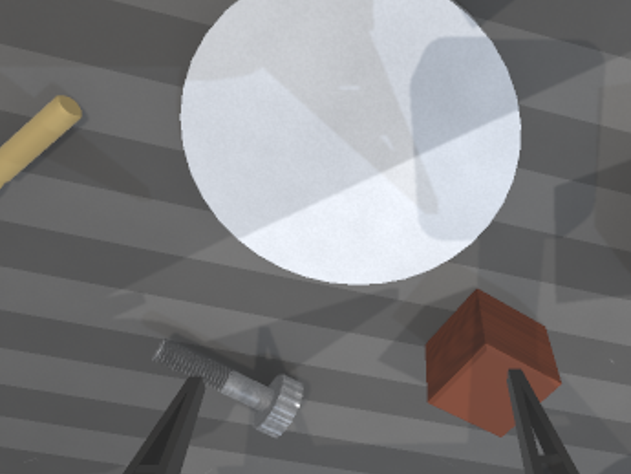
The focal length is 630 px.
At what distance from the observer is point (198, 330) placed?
0.678ft

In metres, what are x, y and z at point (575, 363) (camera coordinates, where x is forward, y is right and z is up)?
(0.197, 0.086, -0.042)

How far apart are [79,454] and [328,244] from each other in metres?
0.137

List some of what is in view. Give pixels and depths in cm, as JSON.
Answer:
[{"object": "bolt", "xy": [266, 399], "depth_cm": 20.3}, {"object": "block", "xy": [483, 361], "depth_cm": 16.5}, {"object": "coaster", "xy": [350, 123], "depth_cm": 15.9}]

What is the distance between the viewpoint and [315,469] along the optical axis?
23.8 cm

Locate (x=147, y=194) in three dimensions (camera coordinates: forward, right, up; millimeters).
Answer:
(182, -45, 11)

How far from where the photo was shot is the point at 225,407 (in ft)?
0.737

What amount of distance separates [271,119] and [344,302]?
0.205 feet

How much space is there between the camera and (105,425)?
0.773ft

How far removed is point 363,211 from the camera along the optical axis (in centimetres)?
17.2

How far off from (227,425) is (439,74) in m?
0.146

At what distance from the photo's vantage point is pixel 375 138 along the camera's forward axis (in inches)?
6.30

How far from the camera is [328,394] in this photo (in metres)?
0.216

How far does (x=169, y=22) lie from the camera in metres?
0.156
